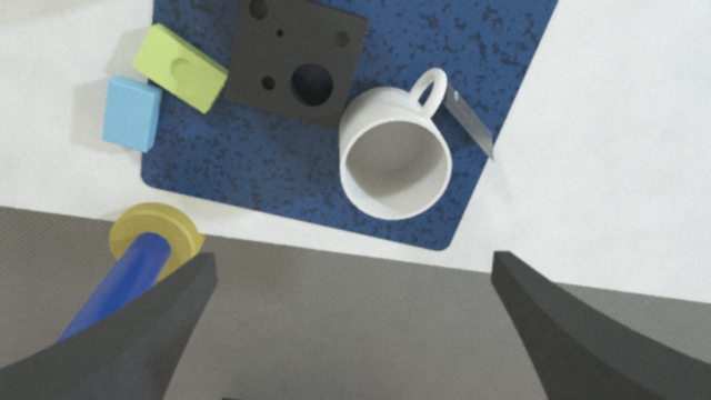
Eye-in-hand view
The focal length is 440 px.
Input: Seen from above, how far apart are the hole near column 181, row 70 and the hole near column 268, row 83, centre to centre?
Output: roughly 81 mm
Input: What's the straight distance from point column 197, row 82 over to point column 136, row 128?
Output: roughly 74 mm
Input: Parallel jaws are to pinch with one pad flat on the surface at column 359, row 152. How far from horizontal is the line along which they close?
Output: roughly 90°
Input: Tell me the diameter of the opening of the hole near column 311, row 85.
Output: roughly 37 mm
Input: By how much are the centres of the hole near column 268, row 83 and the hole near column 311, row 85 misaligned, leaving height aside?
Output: roughly 37 mm
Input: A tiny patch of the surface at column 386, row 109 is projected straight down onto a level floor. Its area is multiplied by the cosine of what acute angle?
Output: roughly 90°
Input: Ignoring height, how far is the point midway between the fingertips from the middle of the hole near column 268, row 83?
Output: roughly 63 mm
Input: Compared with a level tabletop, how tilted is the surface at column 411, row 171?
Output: roughly 90°
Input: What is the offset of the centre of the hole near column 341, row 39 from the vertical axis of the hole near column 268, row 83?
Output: roughly 72 mm
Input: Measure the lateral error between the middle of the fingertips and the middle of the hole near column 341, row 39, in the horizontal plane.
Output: roughly 33 mm
